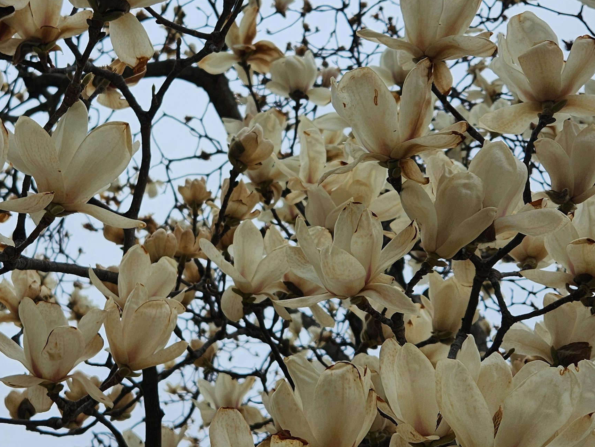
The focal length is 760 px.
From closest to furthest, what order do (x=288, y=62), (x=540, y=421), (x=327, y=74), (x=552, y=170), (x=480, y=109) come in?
1. (x=540, y=421)
2. (x=552, y=170)
3. (x=480, y=109)
4. (x=288, y=62)
5. (x=327, y=74)

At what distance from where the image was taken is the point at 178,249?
3.93 ft

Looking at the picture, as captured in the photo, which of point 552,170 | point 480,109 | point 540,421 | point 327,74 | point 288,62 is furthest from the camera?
point 327,74

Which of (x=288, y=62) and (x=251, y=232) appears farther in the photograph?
(x=288, y=62)

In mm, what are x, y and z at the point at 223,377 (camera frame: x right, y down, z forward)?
(-144, 291, 1441)

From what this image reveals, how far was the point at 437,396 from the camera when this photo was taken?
66 centimetres

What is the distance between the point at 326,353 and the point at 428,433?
6.34ft

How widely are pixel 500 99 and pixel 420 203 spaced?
206 cm

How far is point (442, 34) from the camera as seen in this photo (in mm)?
955

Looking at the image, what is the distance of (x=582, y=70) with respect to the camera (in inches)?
38.1

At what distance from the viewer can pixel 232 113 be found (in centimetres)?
290

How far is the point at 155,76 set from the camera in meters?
2.86

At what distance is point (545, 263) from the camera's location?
3.38ft

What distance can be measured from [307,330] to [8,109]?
1.49 m

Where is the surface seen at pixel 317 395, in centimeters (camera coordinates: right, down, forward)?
(1, 13, 60)

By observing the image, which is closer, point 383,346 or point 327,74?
point 383,346

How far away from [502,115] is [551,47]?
0.11 meters

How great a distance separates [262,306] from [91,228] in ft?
5.50

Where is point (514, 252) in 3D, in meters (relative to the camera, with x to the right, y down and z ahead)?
(0.27, 0.04, 1.02)

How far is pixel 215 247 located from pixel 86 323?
0.40 meters

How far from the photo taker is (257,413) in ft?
6.31

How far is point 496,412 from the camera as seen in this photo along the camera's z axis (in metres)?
0.64

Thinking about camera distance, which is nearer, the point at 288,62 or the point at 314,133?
the point at 314,133
